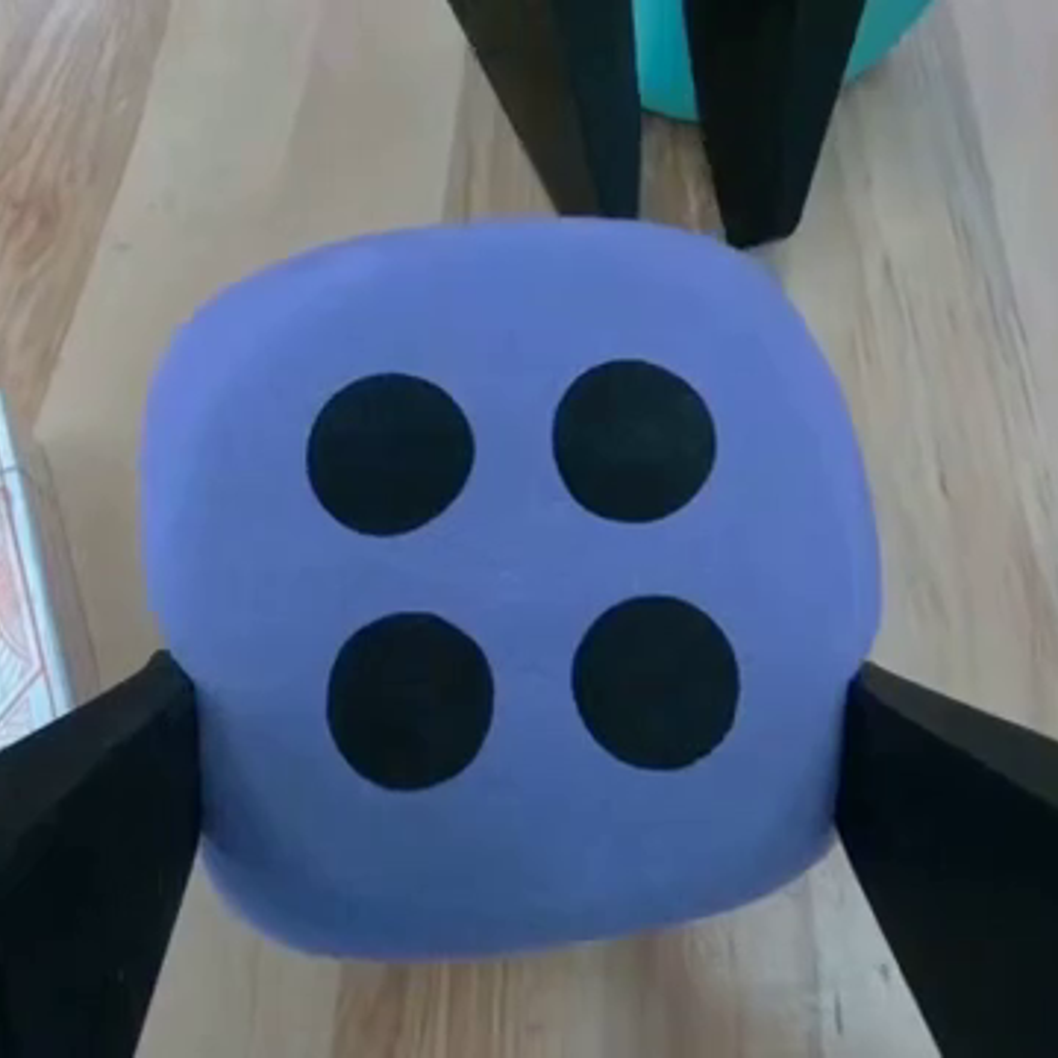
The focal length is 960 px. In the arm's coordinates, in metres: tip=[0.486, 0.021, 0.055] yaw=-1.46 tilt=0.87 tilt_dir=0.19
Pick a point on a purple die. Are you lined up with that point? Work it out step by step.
Purple die: at (509, 545)
Going straight down, the gripper lands at: (523, 695)
Gap right in the picture ~ -0.001 m
Gap up in the picture ~ 0.009 m
Picture right, in the arm's axes = (cos(yaw), sin(yaw)) = (cos(-1.46), sin(-1.46)) = (0.111, -0.994)
Picture up, in the arm's axes = (-sin(yaw), cos(yaw)) = (0.994, 0.111)
Move = gap right * picture right + gap up * picture up = -0.001 * (0.111, -0.994) + 0.009 * (0.994, 0.111) = (0.009, 0.002) m
Target = tip + move = (0.486, 0.021) + (0.009, 0.002) = (0.495, 0.023) m
Length of the move = sqrt(0.009**2 + 0.002**2) = 0.009 m
Lined up (within 0.02 m)? 0.009 < 0.02, so yes
